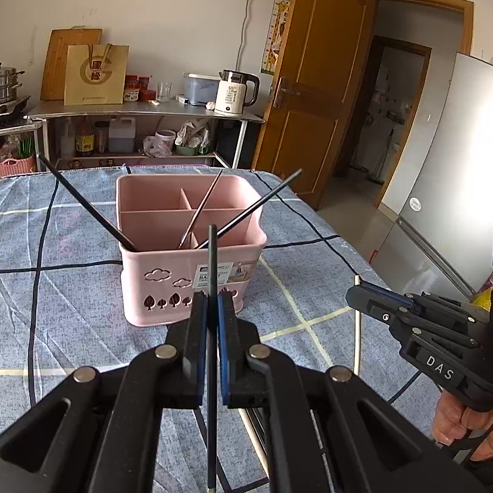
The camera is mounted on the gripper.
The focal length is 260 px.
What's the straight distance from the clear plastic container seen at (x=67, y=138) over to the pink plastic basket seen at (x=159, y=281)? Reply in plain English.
I'd say 1.379 metres.

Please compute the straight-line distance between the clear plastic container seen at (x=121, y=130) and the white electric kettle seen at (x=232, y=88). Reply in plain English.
Roughly 0.665 metres.

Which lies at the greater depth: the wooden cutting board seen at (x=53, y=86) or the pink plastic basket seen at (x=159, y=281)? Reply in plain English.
I'd go with the wooden cutting board.

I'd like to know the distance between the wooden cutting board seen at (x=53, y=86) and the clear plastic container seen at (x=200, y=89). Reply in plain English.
Just about 0.851 metres.

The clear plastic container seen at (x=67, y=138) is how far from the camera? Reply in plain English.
Approximately 1.251 metres.

